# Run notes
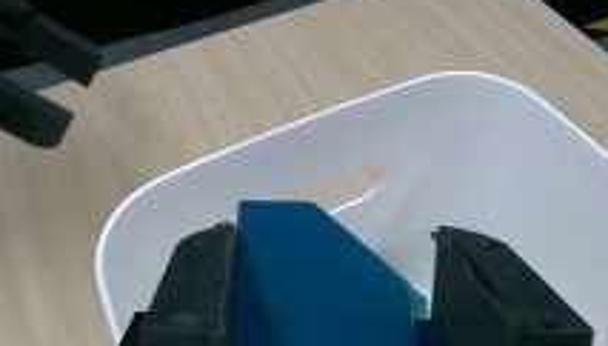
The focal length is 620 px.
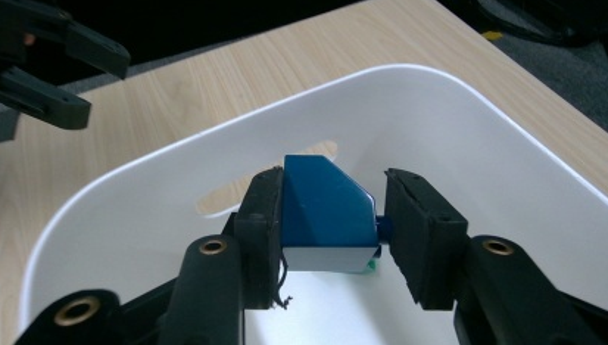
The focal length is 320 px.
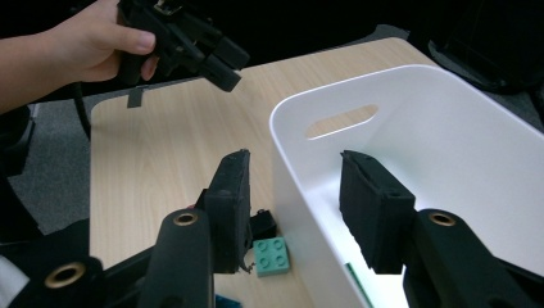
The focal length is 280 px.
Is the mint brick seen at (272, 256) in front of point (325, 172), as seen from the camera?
yes
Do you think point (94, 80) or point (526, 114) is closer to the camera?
point (94, 80)
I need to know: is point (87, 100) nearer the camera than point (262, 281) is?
no
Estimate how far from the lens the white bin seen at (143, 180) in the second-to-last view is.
approx. 12.8 cm
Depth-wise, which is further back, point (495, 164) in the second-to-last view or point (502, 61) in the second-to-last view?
point (502, 61) in the second-to-last view
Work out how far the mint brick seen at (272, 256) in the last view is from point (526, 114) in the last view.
approx. 166.5 cm
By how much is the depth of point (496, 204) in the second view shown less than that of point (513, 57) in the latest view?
119.0 cm
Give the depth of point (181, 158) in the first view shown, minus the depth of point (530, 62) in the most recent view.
-86.8 cm
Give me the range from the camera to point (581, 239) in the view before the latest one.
approx. 11.7 cm
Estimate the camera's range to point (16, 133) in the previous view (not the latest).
approx. 33.1 cm
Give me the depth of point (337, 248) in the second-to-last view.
approx. 9.2 cm
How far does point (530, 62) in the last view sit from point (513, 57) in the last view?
approx. 7.0 cm
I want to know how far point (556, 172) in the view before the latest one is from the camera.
approx. 11.6 cm
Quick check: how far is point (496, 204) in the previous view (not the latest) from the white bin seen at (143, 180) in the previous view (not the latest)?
approx. 15.6 cm
